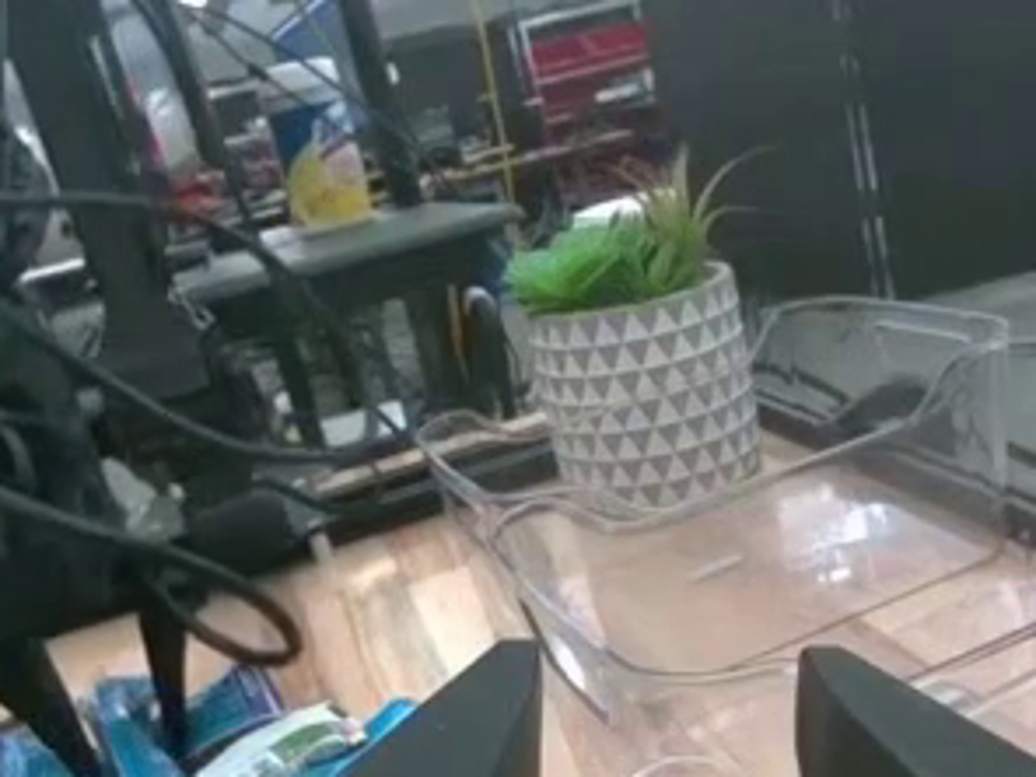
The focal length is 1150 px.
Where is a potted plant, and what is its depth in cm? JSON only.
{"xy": [642, 379], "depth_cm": 66.6}
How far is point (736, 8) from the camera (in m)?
4.102
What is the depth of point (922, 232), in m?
4.151
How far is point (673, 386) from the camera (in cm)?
67.0
